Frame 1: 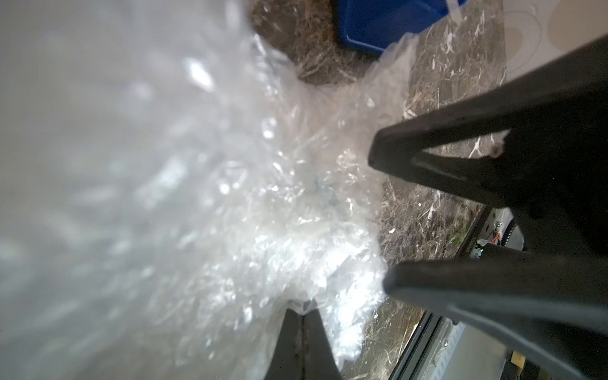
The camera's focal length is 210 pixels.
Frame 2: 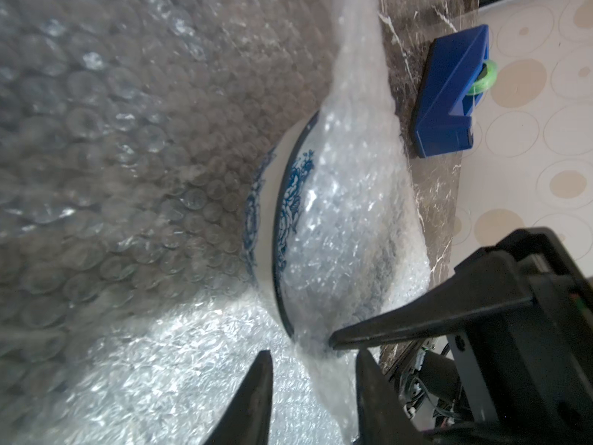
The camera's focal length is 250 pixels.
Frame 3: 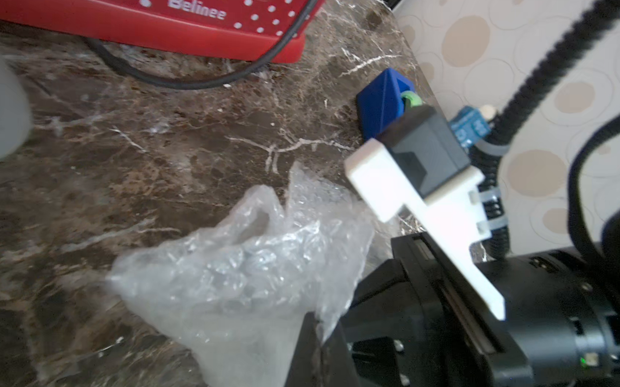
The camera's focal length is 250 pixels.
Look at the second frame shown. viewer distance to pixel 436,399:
0.397 meters.
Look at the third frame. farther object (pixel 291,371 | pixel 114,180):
Pixel 114,180.
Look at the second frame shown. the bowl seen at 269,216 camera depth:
0.085 meters.
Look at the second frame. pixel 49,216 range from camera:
0.084 meters.
